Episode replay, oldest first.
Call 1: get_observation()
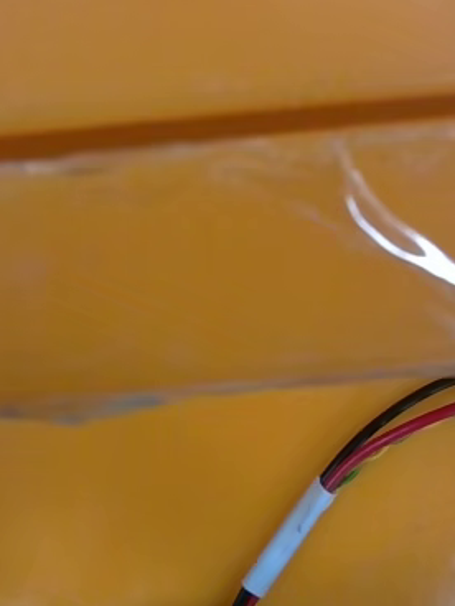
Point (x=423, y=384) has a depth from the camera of 110 millimeters.
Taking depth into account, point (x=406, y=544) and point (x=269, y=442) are 33 millimeters apart.
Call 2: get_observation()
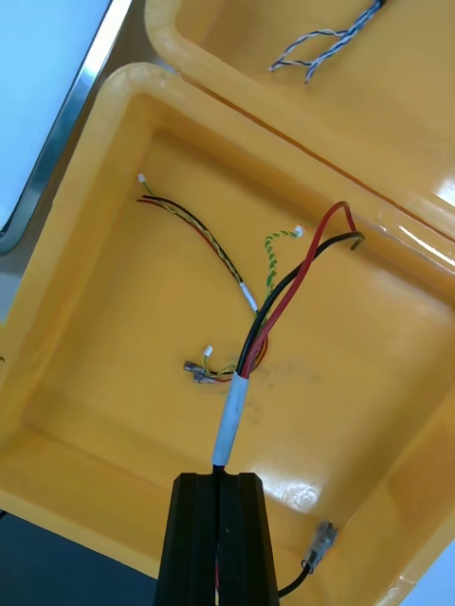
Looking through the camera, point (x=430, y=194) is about 209 millimeters away.
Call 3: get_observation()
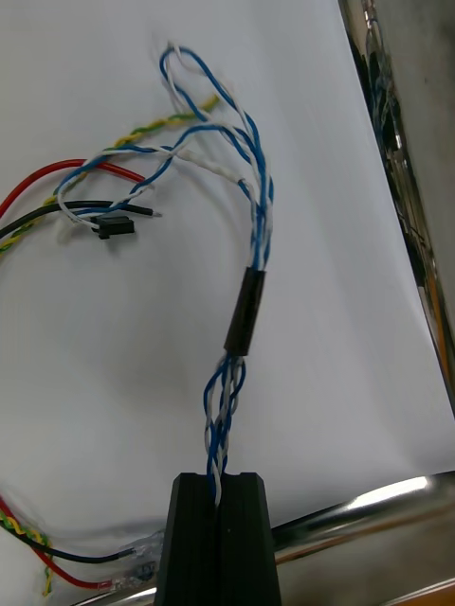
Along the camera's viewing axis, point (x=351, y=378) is 130 millimeters out.
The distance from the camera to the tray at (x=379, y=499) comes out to 142 millimeters.
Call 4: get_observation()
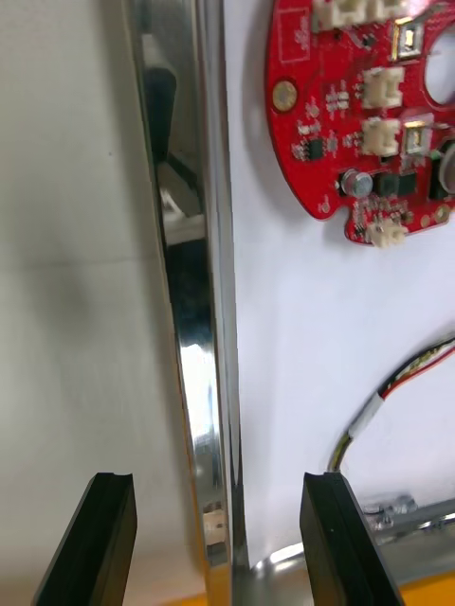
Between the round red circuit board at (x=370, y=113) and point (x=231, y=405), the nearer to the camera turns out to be the round red circuit board at (x=370, y=113).
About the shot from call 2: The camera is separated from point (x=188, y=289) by 287 millimeters.
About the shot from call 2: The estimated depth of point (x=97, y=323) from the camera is 295 millimeters.
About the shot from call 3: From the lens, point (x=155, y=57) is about 99 millimeters away.
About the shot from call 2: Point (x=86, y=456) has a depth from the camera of 321 millimeters.
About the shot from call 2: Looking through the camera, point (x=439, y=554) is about 265 millimeters away.
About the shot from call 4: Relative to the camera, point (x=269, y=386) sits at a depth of 151 millimeters.
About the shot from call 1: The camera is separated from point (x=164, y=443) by 110 millimeters.
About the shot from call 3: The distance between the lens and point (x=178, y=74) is 101 millimeters.
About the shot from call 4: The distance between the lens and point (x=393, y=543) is 222 millimeters.
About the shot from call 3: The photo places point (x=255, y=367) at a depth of 126 millimeters.
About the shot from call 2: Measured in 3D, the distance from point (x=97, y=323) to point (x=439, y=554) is 304 millimeters.
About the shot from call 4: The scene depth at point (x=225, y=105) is 98 millimeters.
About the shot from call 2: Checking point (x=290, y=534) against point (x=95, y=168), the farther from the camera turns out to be point (x=290, y=534).
